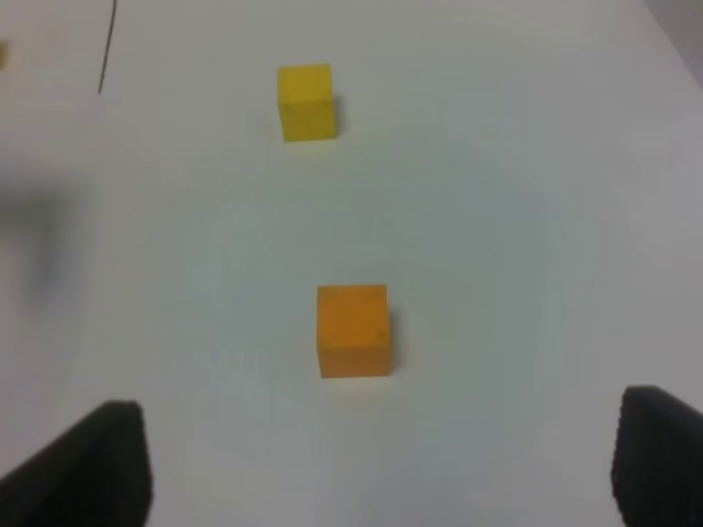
The yellow block at (304, 100) is approximately 41 mm in width.
Between the yellow block at (304, 100) and the orange block at (354, 328), the more distant from the lens is the yellow block.
